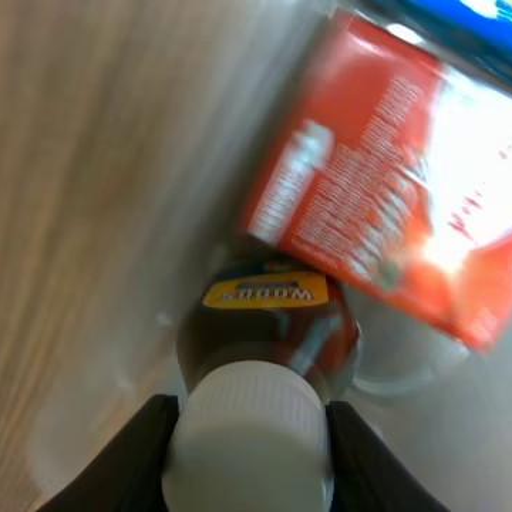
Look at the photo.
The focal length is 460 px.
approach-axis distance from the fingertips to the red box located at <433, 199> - 0.058 m
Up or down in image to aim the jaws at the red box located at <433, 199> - up
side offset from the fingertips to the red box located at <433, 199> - right by 0.055 m
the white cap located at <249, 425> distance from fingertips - 0.022 m
